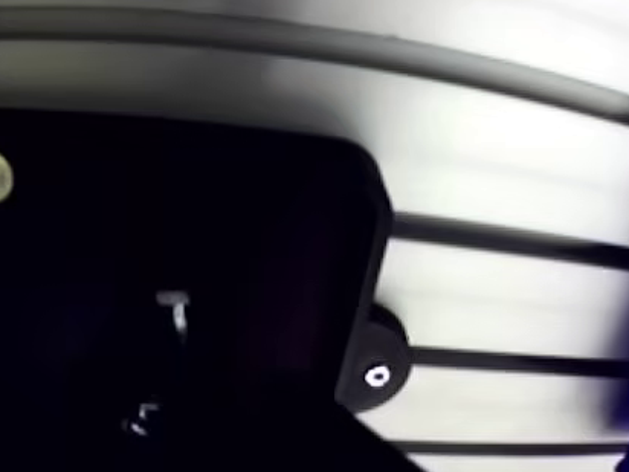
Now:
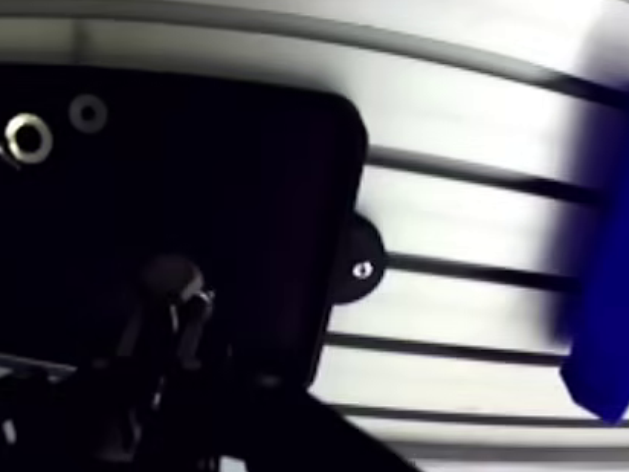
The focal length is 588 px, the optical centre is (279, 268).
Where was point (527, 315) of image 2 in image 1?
[581, 404]
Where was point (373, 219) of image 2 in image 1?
[394, 309]
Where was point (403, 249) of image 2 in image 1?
[432, 342]
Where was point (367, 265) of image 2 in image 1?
[383, 369]
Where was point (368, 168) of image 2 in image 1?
[391, 243]
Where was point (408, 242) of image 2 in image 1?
[438, 333]
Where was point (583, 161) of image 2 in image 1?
out of view
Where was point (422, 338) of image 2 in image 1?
[449, 439]
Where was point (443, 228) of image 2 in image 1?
[485, 314]
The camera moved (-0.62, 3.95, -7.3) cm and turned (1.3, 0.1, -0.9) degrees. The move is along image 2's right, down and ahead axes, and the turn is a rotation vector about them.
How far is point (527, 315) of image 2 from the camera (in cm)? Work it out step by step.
In image 1: (581, 404)
Lens distortion: too large to triangulate
Depth by eye ≈ 28.9 cm
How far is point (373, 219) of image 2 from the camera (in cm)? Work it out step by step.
In image 1: (394, 309)
Lens distortion: small
Without the rotation = (394, 309) rotated by (-1.3, -0.1, 0.9) degrees = (392, 324)
Parallax in y = 324 − 219 = 105 px
Pixels from centre = 324 − 268 = 56 px
Depth = (focal length × move down − pixels from centre × move ahead) / parallax = (588 × 3.95 − 56 × (-7.3)) / 105 = (2322.6 − (-408.8)) / 105 = 2731.4 / 105 = 26.0 cm
